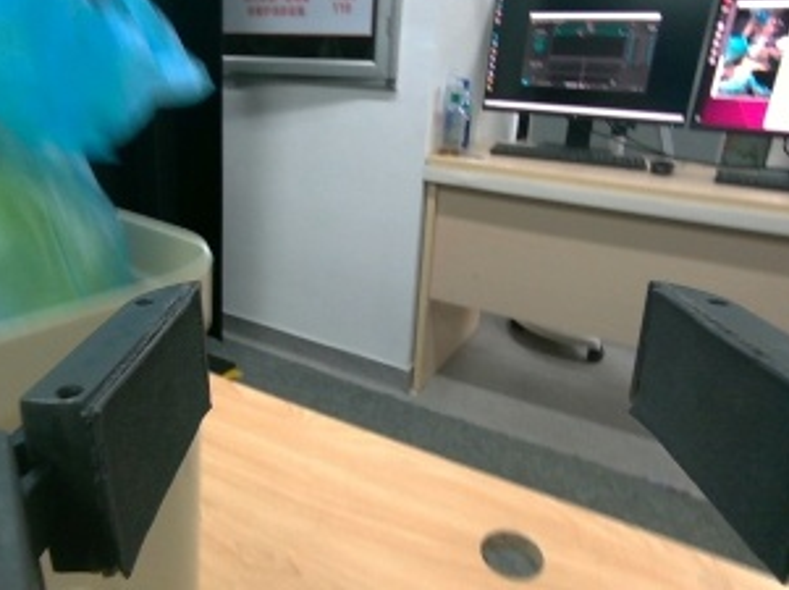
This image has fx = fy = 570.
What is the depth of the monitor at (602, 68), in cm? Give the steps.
Real span ≈ 58.5 cm
Edges: (488, 68), (698, 68)
Span in pixels = 698 - 488 = 210 px
Distance = focal length × real span / span in pixels = 570 × 58.5 / 210 = 158.8 cm
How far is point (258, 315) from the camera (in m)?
2.028
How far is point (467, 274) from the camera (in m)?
1.618
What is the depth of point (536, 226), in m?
1.471
